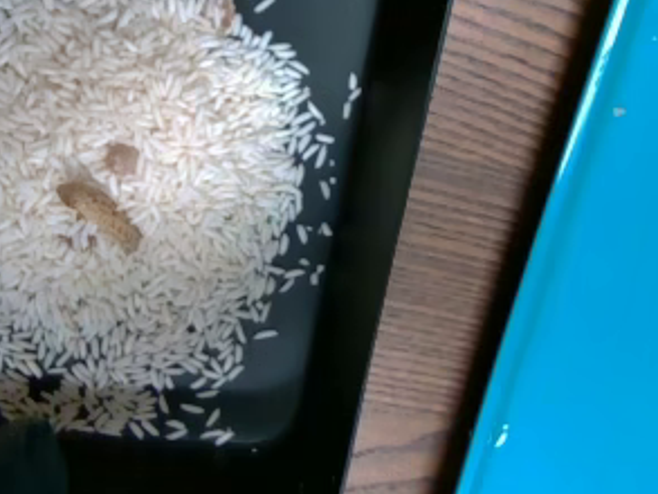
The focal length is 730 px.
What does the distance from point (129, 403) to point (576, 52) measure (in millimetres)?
177

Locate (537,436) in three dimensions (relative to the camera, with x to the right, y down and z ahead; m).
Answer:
(0.076, 0.068, 0.260)

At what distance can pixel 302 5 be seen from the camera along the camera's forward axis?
0.666ft

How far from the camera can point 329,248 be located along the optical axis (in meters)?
0.23

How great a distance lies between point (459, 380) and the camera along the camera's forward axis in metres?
0.25

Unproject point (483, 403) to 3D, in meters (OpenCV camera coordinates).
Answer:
(0.052, 0.051, 0.240)

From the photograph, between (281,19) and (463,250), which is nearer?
(281,19)

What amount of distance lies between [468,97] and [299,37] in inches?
2.15

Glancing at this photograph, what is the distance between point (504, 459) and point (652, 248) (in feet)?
0.30

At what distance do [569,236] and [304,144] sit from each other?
94mm

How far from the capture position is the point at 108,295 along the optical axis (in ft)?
0.73

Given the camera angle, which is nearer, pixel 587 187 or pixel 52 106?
pixel 52 106

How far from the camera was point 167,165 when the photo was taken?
20.8cm

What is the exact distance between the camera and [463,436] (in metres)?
0.26

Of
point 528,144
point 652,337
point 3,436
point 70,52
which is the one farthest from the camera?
point 652,337

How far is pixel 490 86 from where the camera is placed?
22.0 centimetres

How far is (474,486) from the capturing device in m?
0.26

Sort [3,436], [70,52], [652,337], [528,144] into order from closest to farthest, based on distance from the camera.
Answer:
[3,436], [70,52], [528,144], [652,337]

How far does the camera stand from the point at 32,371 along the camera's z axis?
229 millimetres

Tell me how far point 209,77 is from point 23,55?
4.7 centimetres

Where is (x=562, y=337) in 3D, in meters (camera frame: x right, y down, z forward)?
(0.082, 0.032, 0.249)

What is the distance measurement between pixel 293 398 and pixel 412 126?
0.10m

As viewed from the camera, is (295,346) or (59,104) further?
(295,346)
